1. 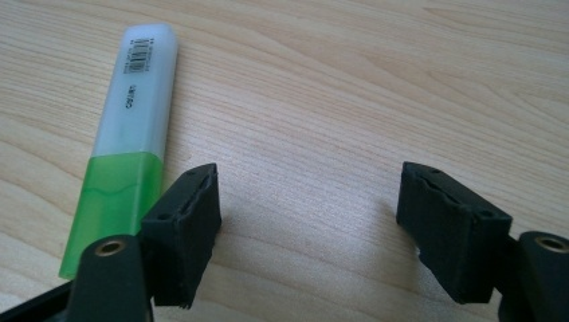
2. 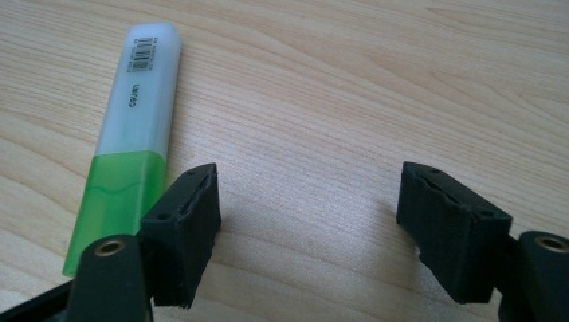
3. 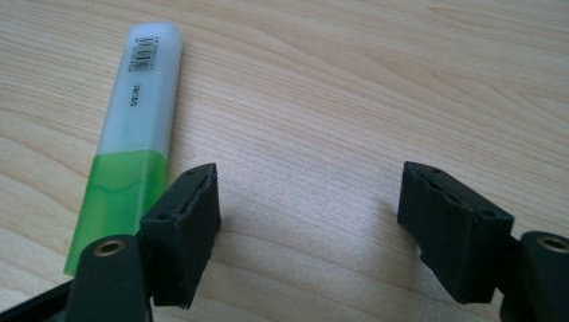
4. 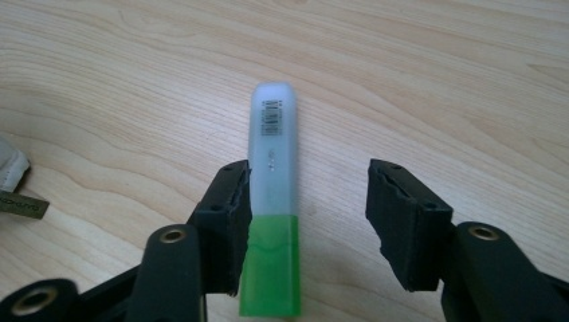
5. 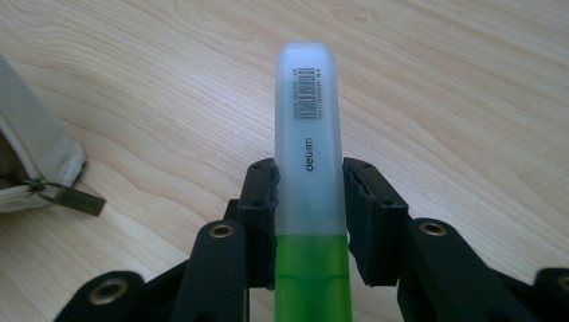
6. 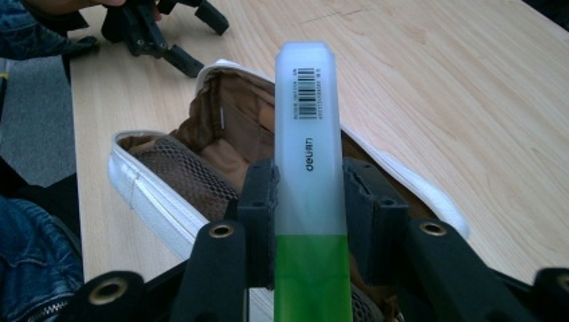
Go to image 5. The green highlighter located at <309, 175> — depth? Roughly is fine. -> approx. 9 cm
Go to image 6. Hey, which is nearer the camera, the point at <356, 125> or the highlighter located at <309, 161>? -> the highlighter located at <309, 161>
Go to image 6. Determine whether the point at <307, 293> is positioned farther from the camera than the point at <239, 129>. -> no
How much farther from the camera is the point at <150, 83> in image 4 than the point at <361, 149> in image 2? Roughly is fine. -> 7 cm
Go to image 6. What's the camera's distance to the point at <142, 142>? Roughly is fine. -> approx. 22 cm
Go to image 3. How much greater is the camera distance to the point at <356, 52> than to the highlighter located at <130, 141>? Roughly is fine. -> approx. 5 cm
